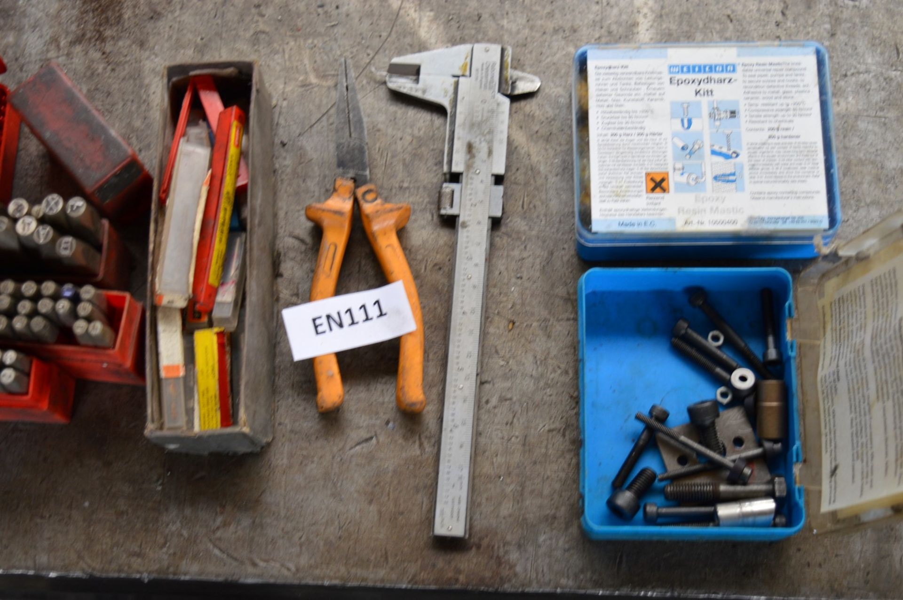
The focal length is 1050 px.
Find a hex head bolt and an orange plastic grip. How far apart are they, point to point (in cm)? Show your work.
Hex head bolt: pixel (724, 491), depth ≈ 48.1 cm
Orange plastic grip: pixel (328, 279), depth ≈ 50.5 cm
Offset across the image ≈ 20.9 cm
Depth offset = 50.5 - 48.1 = 2.4 cm
Straight-line distance = √(offset across the image² + depth offset²) = √(20.9² + 2.4²) = 21.0 cm
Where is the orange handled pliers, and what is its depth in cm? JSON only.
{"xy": [381, 243], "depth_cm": 50.8}
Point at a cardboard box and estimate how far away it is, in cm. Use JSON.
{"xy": [256, 281], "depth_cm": 49.6}
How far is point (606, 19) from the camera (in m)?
0.557
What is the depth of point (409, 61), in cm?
54.4
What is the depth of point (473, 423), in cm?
50.2
